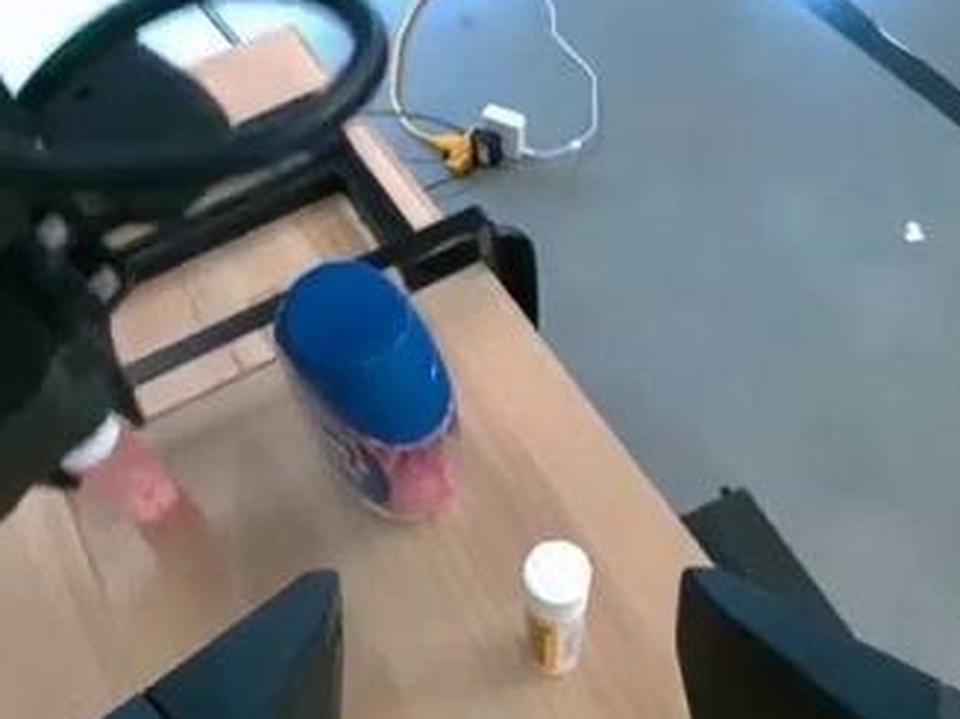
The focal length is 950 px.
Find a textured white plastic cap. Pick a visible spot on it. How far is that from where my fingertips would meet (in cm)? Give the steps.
Where the fingertips would meet: pixel (528, 603), depth ≈ 10.9 cm
Textured white plastic cap: pixel (556, 570), depth ≈ 25.8 cm
Ahead = object depth - fingertip depth = 25.8 - 10.9 = 14.9 cm
Right of the fingertips ≈ 2.2 cm
Down from the fingertips ≈ 1.6 cm
Total distance = sqrt(ahead^2 + right^2 + down^2) = sqrt(14.9^2 + 2.2^2 + 1.6^2) = 15.1 cm
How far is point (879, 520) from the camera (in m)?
1.387
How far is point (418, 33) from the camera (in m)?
2.032
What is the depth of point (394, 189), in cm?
61.4
